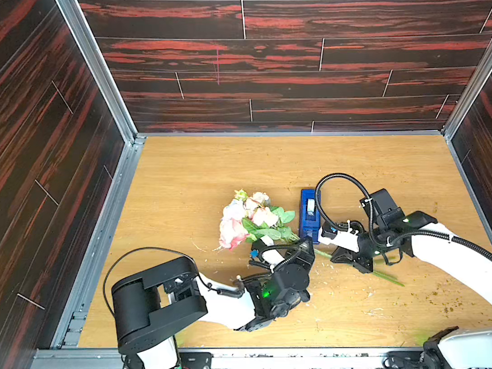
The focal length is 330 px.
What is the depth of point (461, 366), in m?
0.610
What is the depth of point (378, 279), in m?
0.886
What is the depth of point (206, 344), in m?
0.793
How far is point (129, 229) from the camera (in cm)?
98.3
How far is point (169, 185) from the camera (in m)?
1.083
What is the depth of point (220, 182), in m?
1.094
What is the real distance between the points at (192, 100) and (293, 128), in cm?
37.4
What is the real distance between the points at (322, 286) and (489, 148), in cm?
66.8
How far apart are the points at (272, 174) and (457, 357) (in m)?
0.686
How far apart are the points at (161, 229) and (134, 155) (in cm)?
34.8
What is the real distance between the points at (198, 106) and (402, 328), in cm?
90.5
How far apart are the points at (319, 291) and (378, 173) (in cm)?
45.0
